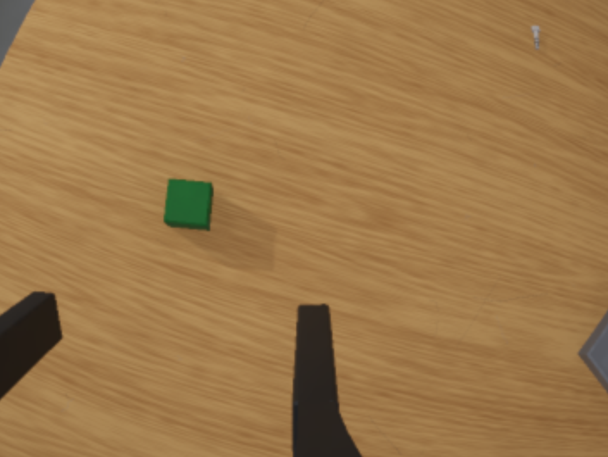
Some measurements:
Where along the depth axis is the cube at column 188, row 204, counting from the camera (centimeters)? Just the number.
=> 25.7
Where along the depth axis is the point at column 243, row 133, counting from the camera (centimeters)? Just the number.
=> 29.1
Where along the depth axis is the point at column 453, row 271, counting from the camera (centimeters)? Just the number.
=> 29.8
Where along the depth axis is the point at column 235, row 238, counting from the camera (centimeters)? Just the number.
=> 28.3
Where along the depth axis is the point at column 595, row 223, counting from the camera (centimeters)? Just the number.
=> 31.7
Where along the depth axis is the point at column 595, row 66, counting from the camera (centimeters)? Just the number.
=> 33.6
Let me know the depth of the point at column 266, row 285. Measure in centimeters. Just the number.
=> 28.2
